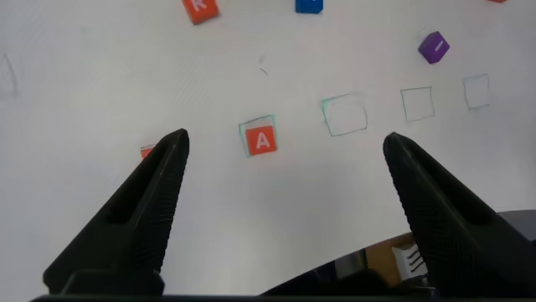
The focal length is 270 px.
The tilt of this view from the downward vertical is 16°.
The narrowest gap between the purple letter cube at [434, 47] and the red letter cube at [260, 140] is 23.8 cm.
